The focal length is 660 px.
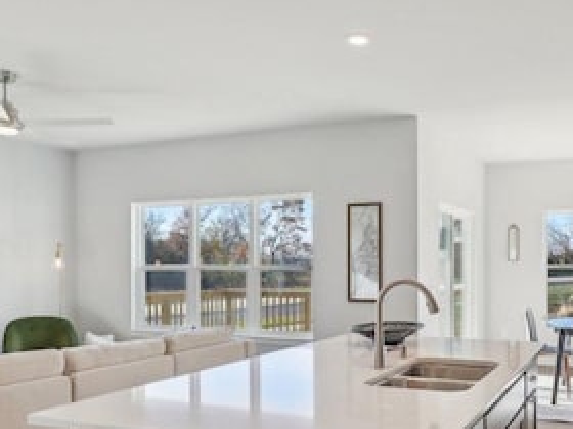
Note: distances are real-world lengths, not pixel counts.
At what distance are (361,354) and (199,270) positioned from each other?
4.16 metres

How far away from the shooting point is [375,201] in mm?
5800

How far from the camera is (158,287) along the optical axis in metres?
7.25

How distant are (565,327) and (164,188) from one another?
166 inches

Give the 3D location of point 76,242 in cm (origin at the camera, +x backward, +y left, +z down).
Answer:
(-765, 234, 34)

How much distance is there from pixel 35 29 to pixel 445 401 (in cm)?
310

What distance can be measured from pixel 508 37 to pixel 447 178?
9.25 feet

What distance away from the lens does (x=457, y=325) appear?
7131 millimetres

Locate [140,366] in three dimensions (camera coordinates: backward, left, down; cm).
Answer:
(-400, 88, 93)

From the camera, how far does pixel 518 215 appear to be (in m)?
8.11

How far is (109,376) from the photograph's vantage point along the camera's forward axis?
12.5ft

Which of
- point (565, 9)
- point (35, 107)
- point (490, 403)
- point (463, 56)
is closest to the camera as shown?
point (490, 403)

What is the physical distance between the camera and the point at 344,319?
231 inches

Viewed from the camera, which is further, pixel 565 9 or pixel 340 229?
pixel 340 229

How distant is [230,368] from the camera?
8.78ft

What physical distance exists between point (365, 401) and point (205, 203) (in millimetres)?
5104

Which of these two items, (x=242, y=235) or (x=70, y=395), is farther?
(x=242, y=235)

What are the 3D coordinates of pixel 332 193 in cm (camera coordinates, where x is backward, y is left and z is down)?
(-603, -44, -18)

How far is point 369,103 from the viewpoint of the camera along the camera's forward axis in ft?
17.4

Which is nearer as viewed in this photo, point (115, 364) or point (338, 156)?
point (115, 364)

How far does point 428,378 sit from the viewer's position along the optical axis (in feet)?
8.88

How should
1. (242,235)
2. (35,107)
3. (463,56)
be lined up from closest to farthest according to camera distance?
(463,56), (35,107), (242,235)

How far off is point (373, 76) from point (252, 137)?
218cm
